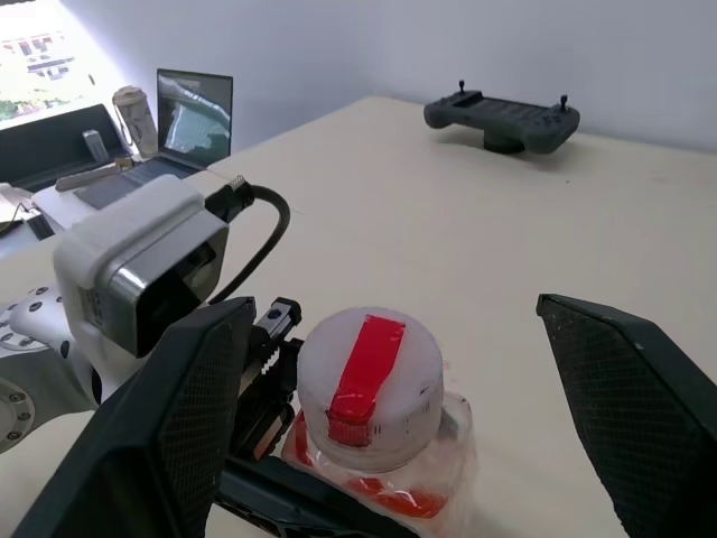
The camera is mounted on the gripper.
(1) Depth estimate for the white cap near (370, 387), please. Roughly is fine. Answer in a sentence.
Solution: Seen from the camera, the white cap near (370, 387) lies at a depth of 4 inches.
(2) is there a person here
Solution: No.
